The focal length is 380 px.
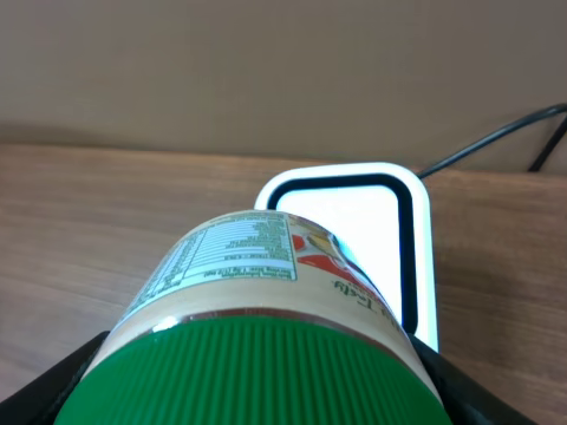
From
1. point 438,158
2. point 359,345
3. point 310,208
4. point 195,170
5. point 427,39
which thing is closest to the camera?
point 359,345

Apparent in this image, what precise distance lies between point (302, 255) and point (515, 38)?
203 mm

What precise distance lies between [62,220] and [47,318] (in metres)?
0.117

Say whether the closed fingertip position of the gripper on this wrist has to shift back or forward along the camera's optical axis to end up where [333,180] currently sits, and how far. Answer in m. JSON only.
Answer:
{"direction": "forward", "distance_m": 0.110}

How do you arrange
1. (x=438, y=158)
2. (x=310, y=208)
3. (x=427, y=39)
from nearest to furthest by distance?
(x=310, y=208) < (x=427, y=39) < (x=438, y=158)

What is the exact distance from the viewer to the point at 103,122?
0.411m

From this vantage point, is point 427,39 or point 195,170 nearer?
point 427,39

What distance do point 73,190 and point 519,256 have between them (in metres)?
0.422

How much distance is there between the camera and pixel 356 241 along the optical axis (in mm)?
188

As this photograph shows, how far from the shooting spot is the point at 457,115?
261 mm

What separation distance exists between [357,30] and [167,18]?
0.451 ft

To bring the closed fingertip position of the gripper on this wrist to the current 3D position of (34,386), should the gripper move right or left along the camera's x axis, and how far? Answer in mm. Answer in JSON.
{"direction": "left", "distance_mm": 36}

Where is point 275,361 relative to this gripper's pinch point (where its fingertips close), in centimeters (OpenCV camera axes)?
(0.5, -1.3, -4.0)

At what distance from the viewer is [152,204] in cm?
36.5

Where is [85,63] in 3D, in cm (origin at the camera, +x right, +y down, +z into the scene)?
(-18.3, -13.8, 34.0)

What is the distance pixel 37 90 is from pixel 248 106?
10.28 inches

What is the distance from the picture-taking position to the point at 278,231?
92 millimetres

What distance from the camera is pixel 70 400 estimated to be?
0.188ft

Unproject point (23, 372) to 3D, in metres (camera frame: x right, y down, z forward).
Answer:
(-0.205, 0.126, 0.286)

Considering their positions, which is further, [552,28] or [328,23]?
[328,23]

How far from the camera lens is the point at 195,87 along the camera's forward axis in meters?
0.320

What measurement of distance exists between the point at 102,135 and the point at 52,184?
84 millimetres

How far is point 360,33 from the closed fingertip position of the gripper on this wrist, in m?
0.208

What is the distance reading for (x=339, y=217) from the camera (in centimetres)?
19.5

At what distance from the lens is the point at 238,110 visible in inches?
12.85

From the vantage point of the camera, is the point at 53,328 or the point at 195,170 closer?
the point at 53,328

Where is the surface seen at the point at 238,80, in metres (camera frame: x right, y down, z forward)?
(-0.036, -0.103, 0.299)
